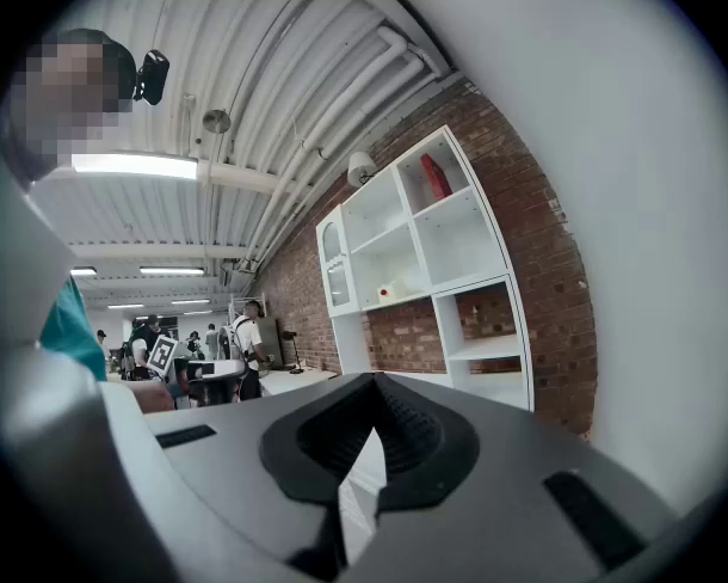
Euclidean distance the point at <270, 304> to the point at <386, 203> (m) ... 2.948
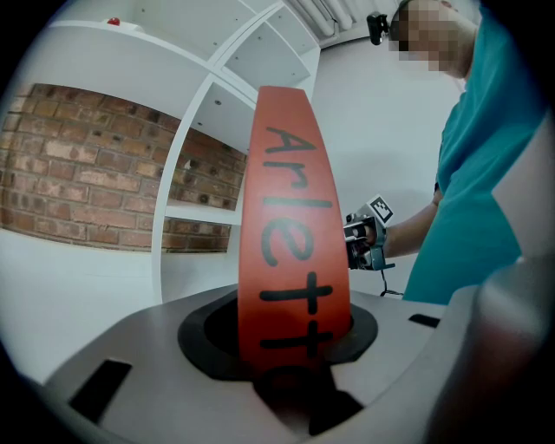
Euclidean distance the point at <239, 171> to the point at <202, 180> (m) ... 0.173
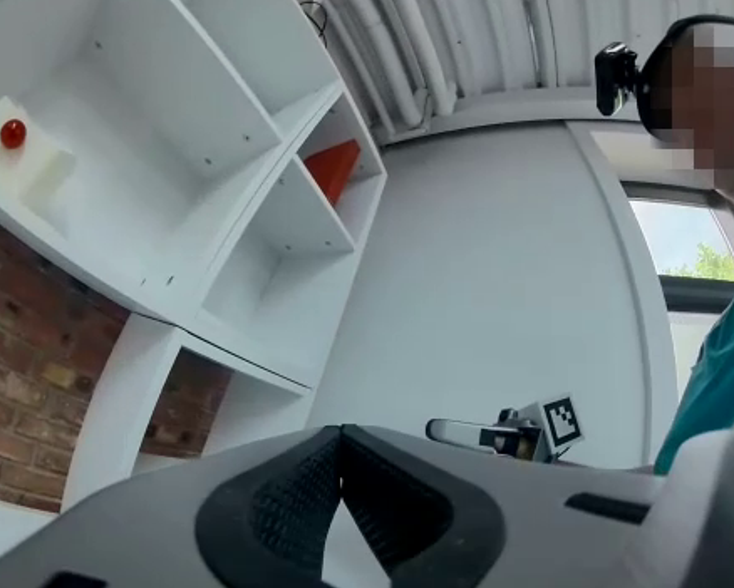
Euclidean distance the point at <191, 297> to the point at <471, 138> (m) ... 1.583
